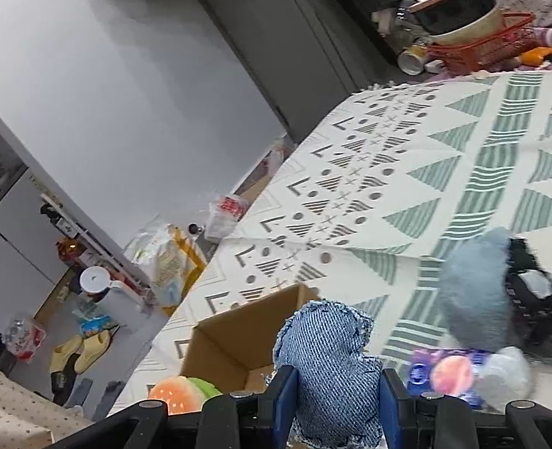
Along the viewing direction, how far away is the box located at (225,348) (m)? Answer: Roughly 0.461 meters.
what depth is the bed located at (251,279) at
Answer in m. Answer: 0.594 meters from the camera.
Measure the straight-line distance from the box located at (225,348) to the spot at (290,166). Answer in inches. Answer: I get 15.7 inches.
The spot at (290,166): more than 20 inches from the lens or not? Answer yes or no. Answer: Yes
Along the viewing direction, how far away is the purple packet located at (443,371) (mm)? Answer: 300 millimeters or so.
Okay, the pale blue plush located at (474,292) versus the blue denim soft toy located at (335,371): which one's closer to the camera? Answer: That would be the blue denim soft toy.
